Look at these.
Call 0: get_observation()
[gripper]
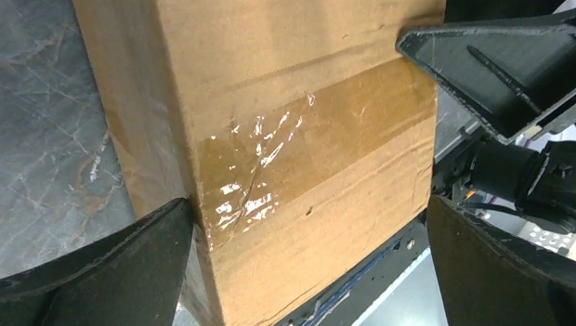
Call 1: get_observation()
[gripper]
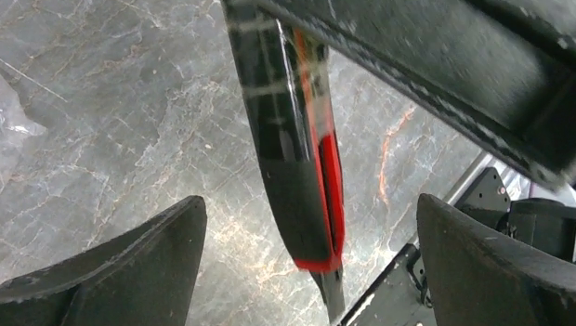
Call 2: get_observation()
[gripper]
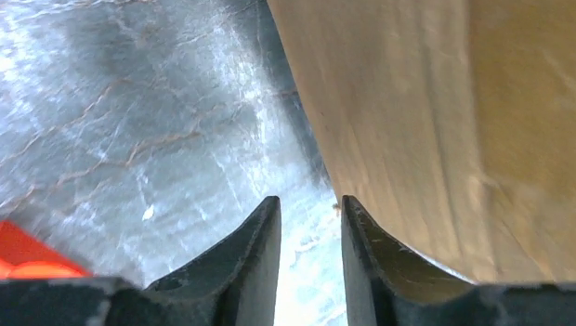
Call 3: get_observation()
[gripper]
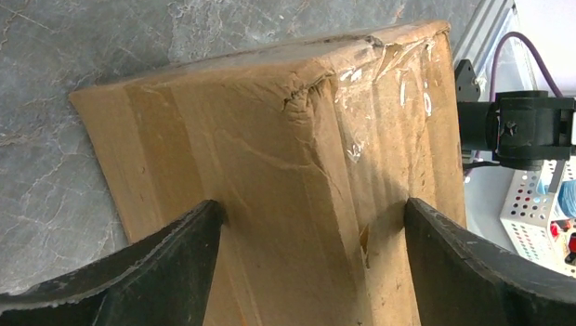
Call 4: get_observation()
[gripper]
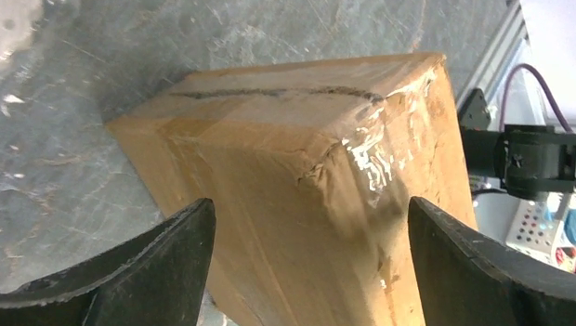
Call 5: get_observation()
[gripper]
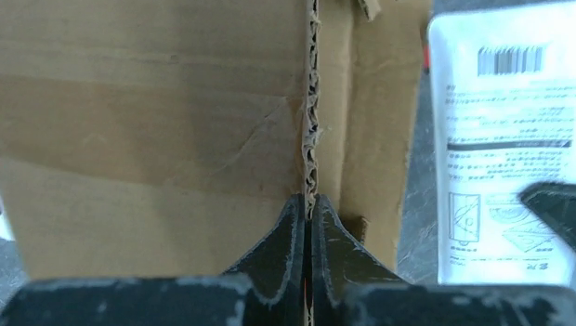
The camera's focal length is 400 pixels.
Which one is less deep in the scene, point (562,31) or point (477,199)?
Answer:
point (562,31)
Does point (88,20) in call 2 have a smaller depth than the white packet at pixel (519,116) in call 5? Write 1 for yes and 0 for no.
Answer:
1
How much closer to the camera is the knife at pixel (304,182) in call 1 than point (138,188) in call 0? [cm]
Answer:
8.6 cm
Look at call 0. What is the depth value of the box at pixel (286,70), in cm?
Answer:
15.2 cm
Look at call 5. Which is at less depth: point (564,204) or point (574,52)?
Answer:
point (574,52)
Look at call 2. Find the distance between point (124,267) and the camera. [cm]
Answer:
18.3 cm
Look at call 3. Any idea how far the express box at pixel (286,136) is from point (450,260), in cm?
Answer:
5.1 cm
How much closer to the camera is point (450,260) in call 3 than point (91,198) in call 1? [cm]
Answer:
21.5 cm
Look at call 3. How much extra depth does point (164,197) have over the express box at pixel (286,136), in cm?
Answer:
7.7 cm
